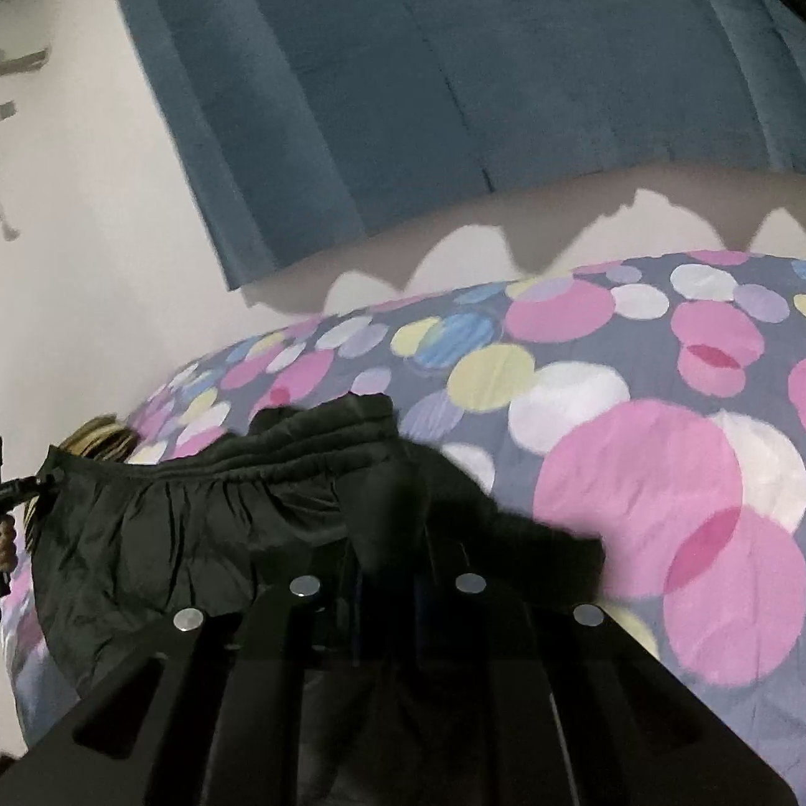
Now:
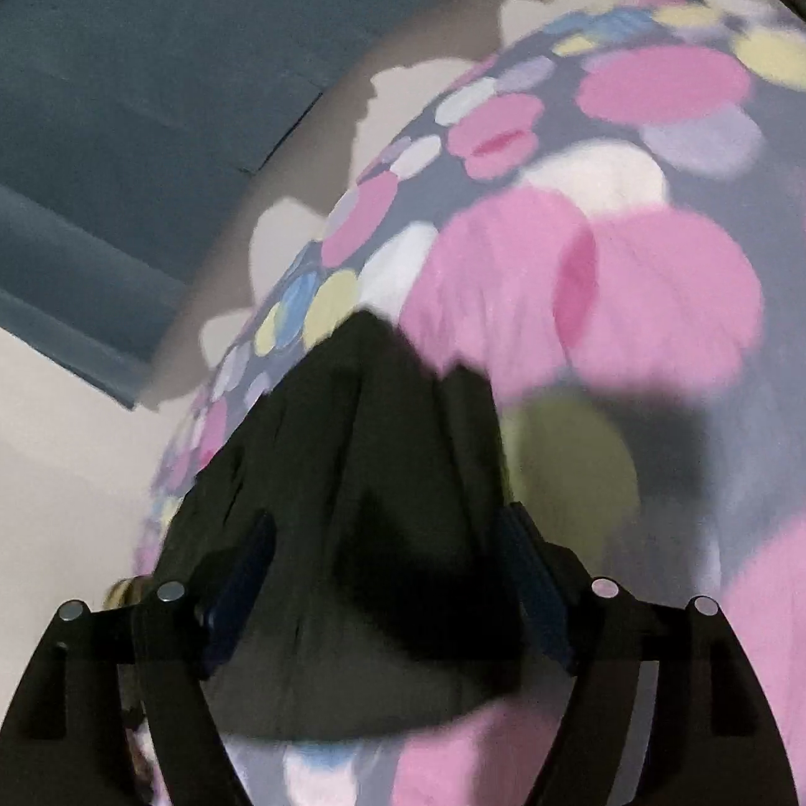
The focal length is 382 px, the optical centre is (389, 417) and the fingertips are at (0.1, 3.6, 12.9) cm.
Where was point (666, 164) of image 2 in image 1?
out of view
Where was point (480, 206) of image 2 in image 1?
[675, 408]
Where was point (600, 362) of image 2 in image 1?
[680, 621]
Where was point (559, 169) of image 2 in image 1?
[746, 432]
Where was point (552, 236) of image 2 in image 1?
[714, 490]
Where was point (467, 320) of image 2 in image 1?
[615, 500]
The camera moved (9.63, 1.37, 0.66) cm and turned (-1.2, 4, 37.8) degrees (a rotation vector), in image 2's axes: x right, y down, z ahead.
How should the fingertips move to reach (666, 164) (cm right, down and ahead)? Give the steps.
Same point in image 1: out of view, so can't triangulate
Depth by eye: about 14.6 cm
Right of the camera: about 16.9 cm
Down from the camera: about -15.4 cm
From the fingertips = (right, down, depth) - fingertips = (16.9, -15.4, 14.6) - (0.1, 3.6, 12.9) = (16.8, -19.0, 1.7) cm
Between the fingers? no
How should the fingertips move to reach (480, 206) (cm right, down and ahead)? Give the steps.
Same point in image 1: (675, 408)
Lens distortion: too large to triangulate
Depth by eye: about 26.7 cm
Right of the camera: about 7.3 cm
Down from the camera: about -17.0 cm
From the fingertips = (right, down, depth) - fingertips = (7.3, -17.0, 26.7) - (0.1, 3.6, 12.9) = (7.2, -20.6, 13.8) cm
Between the fingers? no
